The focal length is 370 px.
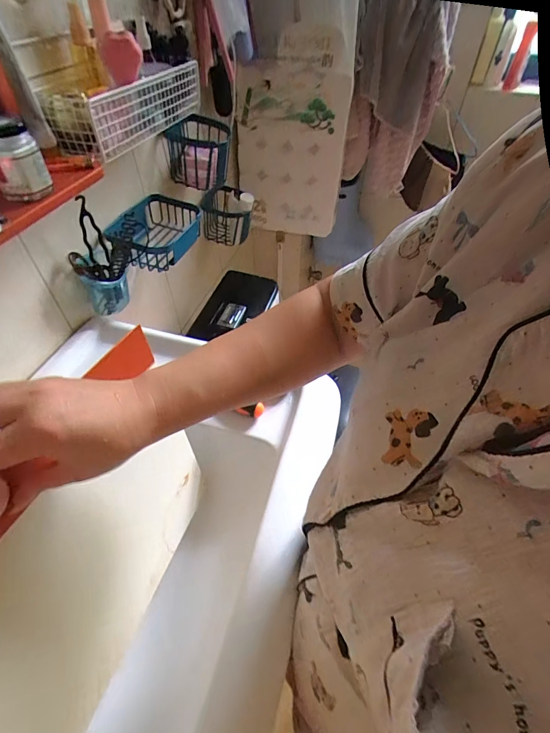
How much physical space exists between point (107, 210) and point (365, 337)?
771mm

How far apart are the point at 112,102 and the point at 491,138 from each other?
125.7cm

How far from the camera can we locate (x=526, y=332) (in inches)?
7.76

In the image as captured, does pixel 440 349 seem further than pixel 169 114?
No

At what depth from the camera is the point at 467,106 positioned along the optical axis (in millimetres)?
1172

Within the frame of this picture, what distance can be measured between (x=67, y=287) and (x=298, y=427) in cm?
44.2

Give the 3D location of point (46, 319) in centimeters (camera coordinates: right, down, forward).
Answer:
(-37.1, -7.6, 59.9)

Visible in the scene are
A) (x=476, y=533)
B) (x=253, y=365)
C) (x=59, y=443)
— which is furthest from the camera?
(x=253, y=365)

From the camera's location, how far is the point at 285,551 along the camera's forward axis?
0.42m

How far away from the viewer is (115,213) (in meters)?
0.88

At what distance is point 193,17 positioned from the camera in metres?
0.58

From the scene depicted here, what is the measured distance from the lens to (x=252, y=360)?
1.037 feet

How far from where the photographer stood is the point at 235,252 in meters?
1.26

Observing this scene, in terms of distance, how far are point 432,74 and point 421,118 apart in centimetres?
9.5

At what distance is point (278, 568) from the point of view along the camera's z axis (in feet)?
1.35

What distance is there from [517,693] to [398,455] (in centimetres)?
11.7

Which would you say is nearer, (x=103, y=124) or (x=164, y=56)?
(x=103, y=124)

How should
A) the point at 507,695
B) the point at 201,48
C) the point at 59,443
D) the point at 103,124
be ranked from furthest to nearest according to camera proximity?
the point at 201,48 > the point at 103,124 > the point at 59,443 > the point at 507,695

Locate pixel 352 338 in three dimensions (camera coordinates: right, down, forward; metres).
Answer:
(0.071, -0.026, 0.340)

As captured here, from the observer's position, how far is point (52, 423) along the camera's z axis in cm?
23.1

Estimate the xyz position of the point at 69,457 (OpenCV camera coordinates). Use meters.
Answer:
(-0.137, 0.060, 0.245)

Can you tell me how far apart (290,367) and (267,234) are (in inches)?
41.80

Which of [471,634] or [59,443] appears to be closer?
[471,634]
